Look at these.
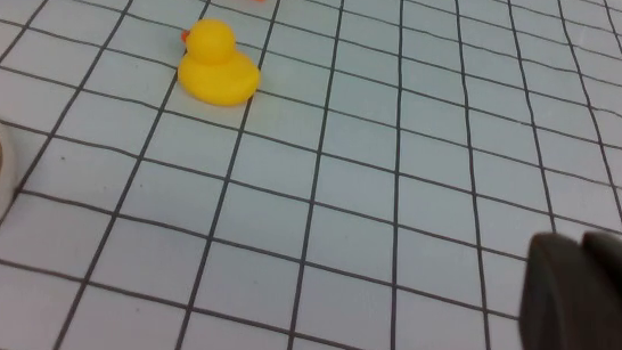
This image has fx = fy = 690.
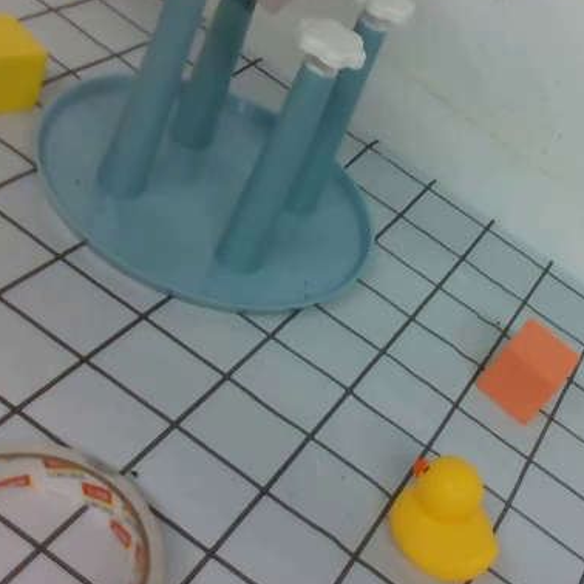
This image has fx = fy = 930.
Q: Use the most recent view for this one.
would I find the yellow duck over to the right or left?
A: right
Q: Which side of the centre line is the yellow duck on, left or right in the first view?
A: left
